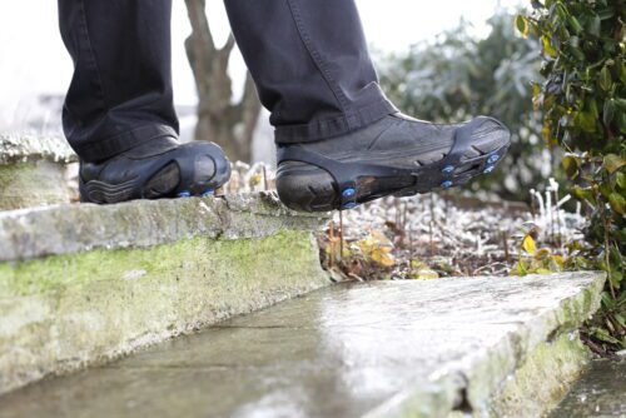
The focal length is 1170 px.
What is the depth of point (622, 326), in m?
1.594
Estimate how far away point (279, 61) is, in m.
1.428
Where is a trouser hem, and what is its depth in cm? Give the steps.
Location: (334, 124)
Edge pixels: (276, 140), (396, 108)
Span in the image = √((396 − 276)² + (140 − 108)²) = 124 px
True span ≈ 15.6 cm
Depth = focal length × true span / span in the image = 1170 × 15.6 / 124 = 147.2 cm
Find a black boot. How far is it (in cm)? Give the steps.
Location: (387, 162)
Edge pixels: (277, 182), (510, 139)
Span in the image = √((510 − 277)² + (182 − 139)²) = 237 px
True span ≈ 29.8 cm
Depth = focal length × true span / span in the image = 1170 × 29.8 / 237 = 147.1 cm
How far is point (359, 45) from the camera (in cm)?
145.9
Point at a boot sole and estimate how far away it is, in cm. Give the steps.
Location: (327, 193)
Edge pixels: (279, 195), (502, 158)
Span in the image = √((502 − 279)² + (195 − 158)²) = 226 px
True span ≈ 28.5 cm
Depth = focal length × true span / span in the image = 1170 × 28.5 / 226 = 147.5 cm
